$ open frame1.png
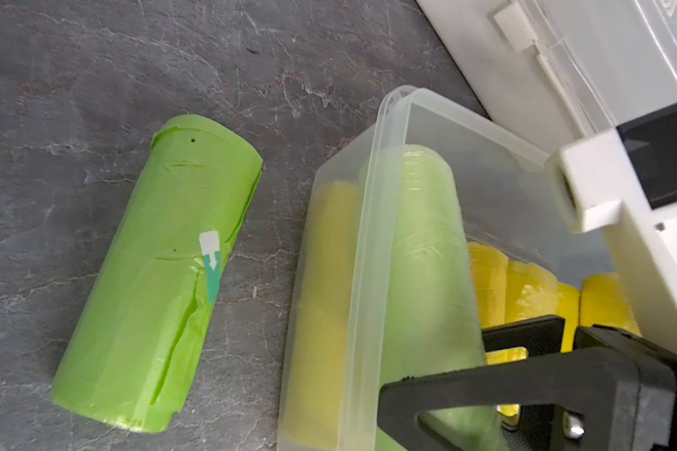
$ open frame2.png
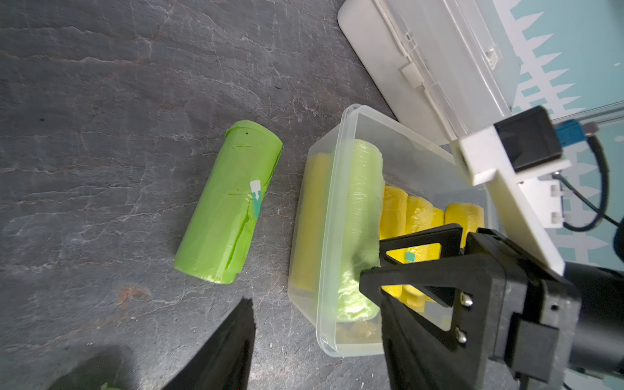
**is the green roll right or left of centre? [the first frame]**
left

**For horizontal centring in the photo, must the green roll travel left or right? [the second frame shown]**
right

